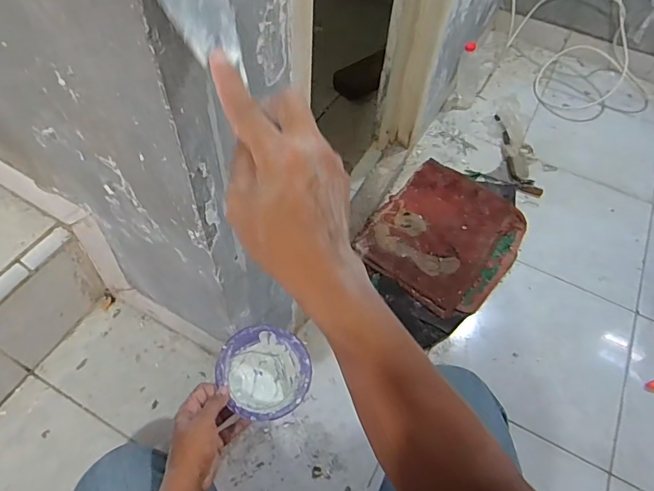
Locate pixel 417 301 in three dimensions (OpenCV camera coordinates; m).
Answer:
(0.211, 0.129, 1.062)

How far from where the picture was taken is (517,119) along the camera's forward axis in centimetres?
143.4

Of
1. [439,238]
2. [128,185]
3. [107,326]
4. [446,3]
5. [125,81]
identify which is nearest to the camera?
[125,81]

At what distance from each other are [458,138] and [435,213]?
1.177 feet

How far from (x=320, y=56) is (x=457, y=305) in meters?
1.436

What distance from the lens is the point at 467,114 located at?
1517mm

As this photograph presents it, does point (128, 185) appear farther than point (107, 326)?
No

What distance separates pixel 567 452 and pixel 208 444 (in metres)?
0.724

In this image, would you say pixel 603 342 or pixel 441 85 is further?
pixel 441 85

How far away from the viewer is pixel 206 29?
0.299 m

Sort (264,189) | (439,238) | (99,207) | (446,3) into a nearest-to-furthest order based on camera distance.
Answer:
(264,189) → (99,207) → (446,3) → (439,238)

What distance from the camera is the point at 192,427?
54.3 cm

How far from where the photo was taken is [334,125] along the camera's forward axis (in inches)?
59.19

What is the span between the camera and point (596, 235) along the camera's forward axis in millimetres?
1212

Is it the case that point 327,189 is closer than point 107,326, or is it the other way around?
point 327,189

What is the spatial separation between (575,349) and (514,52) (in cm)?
118.0

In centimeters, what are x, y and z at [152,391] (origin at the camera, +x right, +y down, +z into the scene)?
(-28.6, 23.9, 74.9)

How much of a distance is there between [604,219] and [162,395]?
1.182 metres

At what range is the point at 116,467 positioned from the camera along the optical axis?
1.855 ft

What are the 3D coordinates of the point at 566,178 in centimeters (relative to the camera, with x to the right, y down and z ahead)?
(70.0, -19.7, 132.7)

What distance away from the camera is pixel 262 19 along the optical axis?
15.47 inches

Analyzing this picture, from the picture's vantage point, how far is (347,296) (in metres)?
0.290

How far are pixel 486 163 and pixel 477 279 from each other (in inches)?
16.85
